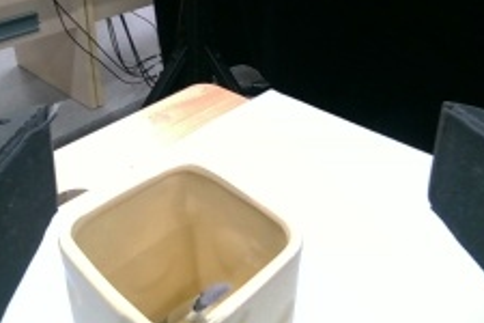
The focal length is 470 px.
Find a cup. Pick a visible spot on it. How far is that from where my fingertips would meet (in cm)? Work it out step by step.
Where the fingertips would meet: pixel (234, 132), depth ≈ 11.4 cm
Cup: pixel (179, 272), depth ≈ 26.2 cm
Ahead = object depth − fingertip depth = 26.2 − 11.4 = 14.8 cm
Right of the fingertips ≈ -1.8 cm
Down from the fingertips ≈ 8.8 cm
Total distance = √(ahead² + right² + down²) = √(14.8² + (-1.8)² + 8.8²) = 17.3 cm
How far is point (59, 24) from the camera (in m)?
1.50
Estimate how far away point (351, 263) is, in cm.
31.1
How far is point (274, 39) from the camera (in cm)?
125.0
